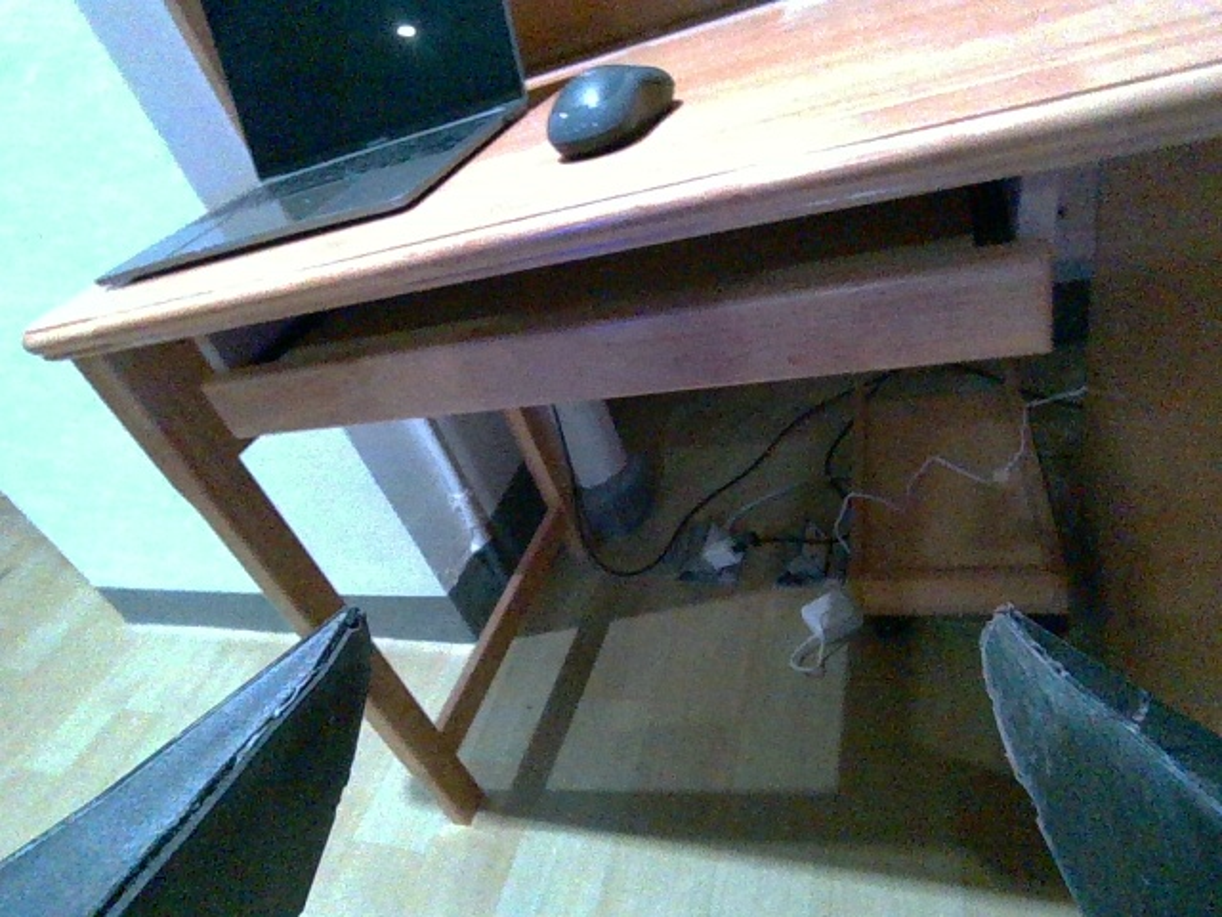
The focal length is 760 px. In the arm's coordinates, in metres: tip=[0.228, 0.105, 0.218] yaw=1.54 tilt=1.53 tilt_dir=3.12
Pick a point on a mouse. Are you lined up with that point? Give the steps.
Mouse: pixel (608, 106)
Spot straight below the gripper: (720, 757)
Offset right in the picture ≈ -0.006 m
Offset up in the picture ≈ 0.375 m
Picture right, in the arm's axes = (cos(yaw), sin(yaw)) = (cos(1.54), sin(1.54)) = (0.031, 1.000)
Picture up, in the arm's axes = (-sin(yaw), cos(yaw)) = (-1.000, 0.031)
Move = offset right × picture right + offset up × picture up = -0.006 × (0.031, 1.000) + 0.375 × (-1.000, 0.031) = (-0.375, 0.006) m
Target = tip + move = (0.228, 0.105) + (-0.375, 0.006) = (-0.147, 0.111) m
Length of the move = √((-0.375)² + 0.006²) = 0.375 m
Lined up (within 0.02 m)? 0.375 ≥ 0.02, so no
